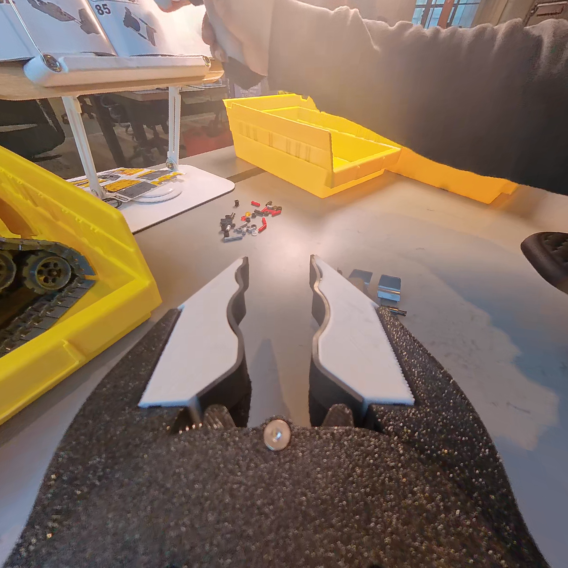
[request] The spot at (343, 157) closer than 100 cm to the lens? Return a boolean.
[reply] True
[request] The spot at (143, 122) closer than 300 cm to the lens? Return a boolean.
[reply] True
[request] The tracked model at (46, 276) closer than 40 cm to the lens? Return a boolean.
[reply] True
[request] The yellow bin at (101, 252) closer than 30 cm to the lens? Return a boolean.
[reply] True
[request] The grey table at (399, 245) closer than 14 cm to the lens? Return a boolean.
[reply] False
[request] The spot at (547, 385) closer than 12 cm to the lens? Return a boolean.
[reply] False
